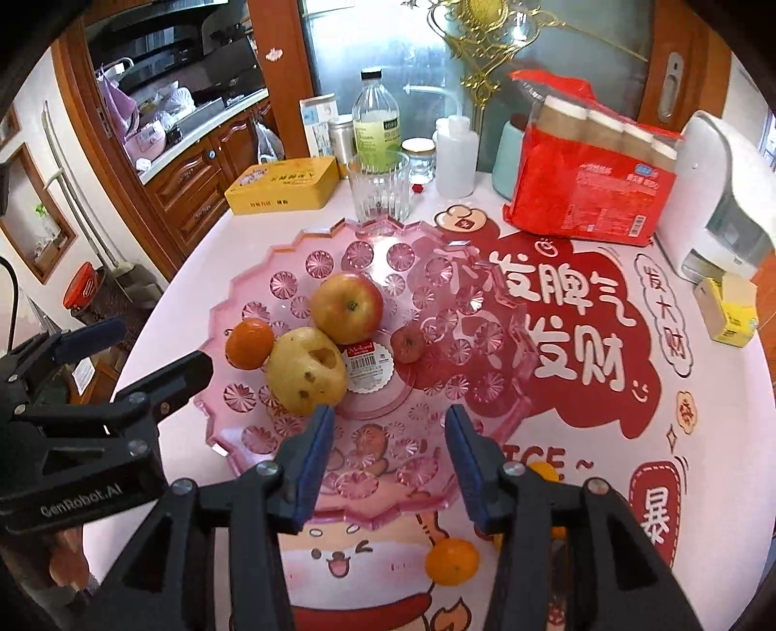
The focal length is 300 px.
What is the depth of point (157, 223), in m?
0.812
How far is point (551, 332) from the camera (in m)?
0.286
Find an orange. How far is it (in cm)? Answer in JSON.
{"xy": [454, 559], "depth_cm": 16.0}
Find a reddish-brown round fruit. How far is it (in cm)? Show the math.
Position in the image: (346, 307)
Edge pixels: (321, 284), (374, 330)
Size in the image = sqrt((374 - 321)^2 + (330 - 284)^2) = 70 px
True size ≈ 6.2 cm
Distance = focal length * true size / size in the image = 300 * 6.2 / 70 = 26.6 cm
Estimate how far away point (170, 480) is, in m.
0.221
